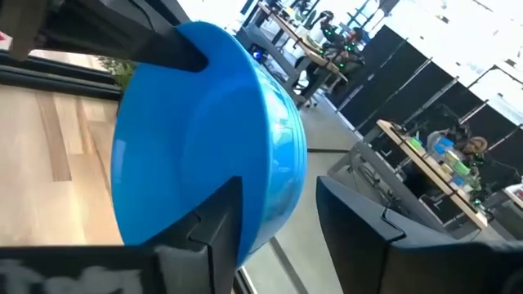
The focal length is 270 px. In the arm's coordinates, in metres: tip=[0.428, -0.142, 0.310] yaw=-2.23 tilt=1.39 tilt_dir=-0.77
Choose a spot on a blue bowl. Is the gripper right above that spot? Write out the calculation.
Blue bowl: at (209, 127)
Where the gripper would land: (285, 191)
Gap right in the picture ≈ -0.034 m
Gap up in the picture ≈ 0.061 m
Picture right, in the arm's axes = (cos(yaw), sin(yaw)) = (cos(-2.23), sin(-2.23)) = (-0.612, -0.790)
Picture up, in the arm's axes = (-sin(yaw), cos(yaw)) = (0.790, -0.612)
Move = gap right × picture right + gap up × picture up = -0.034 × (-0.612, -0.790) + 0.061 × (0.790, -0.612) = (0.069, -0.010) m
Goal = tip + move = (0.428, -0.142) + (0.069, -0.010) = (0.497, -0.152) m
Length of the move = √(0.069² + (-0.010)²) = 0.070 m
Lined up (within 0.02 m)? 0.070 ≥ 0.02, so no
